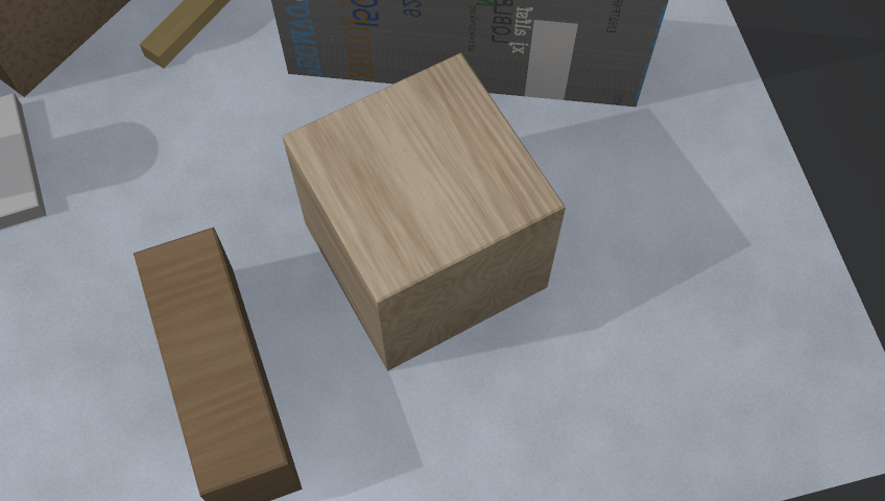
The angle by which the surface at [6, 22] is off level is 90 deg.
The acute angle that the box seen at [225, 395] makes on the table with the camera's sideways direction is 70 deg.
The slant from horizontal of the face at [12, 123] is 0 deg.
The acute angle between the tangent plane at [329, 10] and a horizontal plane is 90 deg.
